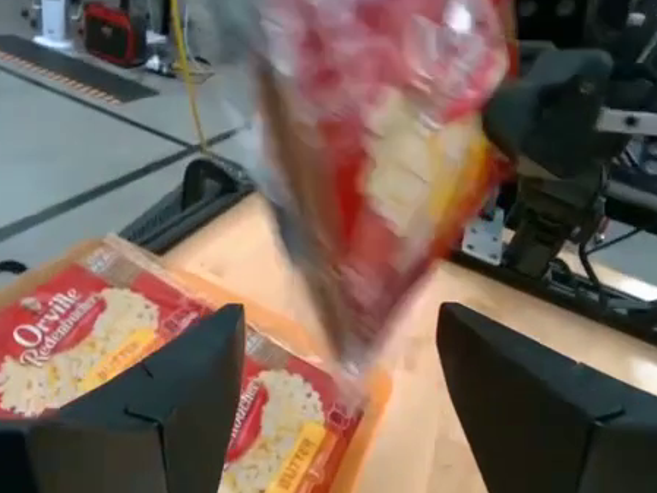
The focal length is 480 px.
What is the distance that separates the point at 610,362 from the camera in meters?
0.525

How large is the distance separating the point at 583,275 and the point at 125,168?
222.3cm

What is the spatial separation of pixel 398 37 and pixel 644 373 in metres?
0.529

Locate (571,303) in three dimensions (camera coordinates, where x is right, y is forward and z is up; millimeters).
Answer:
(293, 591, -69)

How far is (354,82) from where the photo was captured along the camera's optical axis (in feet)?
0.459

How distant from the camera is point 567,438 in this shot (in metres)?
0.065

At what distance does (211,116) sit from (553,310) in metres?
3.054

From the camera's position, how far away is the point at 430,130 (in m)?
0.166

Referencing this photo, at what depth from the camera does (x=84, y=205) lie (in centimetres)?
197.6

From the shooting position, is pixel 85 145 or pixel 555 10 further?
pixel 85 145

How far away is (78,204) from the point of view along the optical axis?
197.5 cm

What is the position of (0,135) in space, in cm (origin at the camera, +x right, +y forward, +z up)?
(-166.5, 228.8, 56.5)

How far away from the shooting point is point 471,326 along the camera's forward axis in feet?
0.300

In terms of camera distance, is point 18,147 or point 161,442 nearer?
point 161,442

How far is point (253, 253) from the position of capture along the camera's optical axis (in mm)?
515

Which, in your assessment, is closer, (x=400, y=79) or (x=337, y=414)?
(x=400, y=79)

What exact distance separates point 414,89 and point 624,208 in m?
0.867

